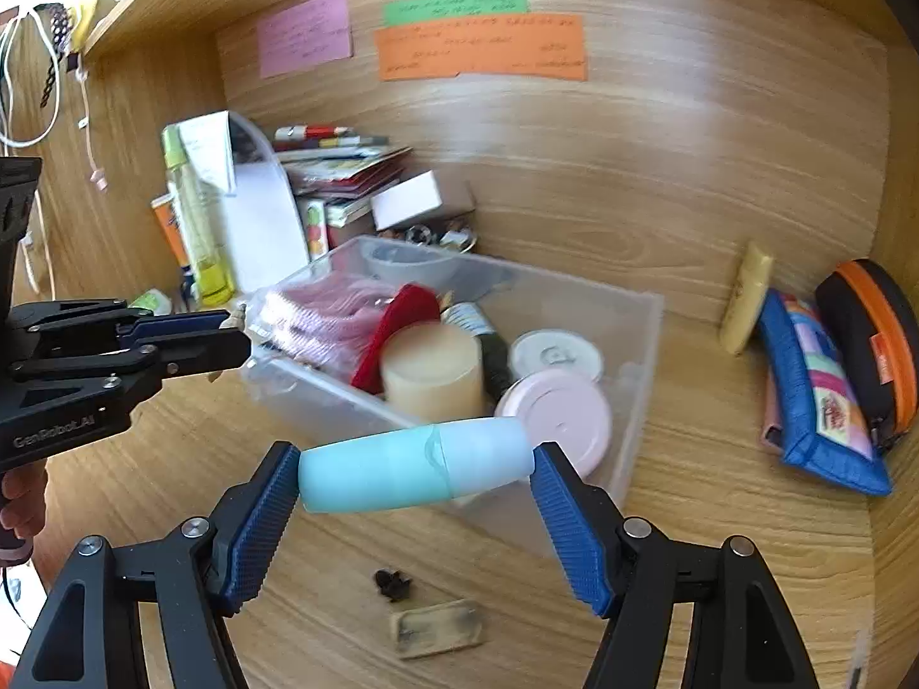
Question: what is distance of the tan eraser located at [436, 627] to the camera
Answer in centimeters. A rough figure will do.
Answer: 15

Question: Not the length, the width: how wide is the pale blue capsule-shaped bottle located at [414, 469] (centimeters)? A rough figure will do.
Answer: 2

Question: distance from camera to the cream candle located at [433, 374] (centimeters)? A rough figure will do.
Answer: 20

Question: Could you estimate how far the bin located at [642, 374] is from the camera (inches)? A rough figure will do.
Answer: 7

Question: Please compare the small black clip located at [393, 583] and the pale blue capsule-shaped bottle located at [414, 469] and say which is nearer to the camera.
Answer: pale blue capsule-shaped bottle

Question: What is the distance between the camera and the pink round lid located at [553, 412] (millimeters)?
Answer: 185

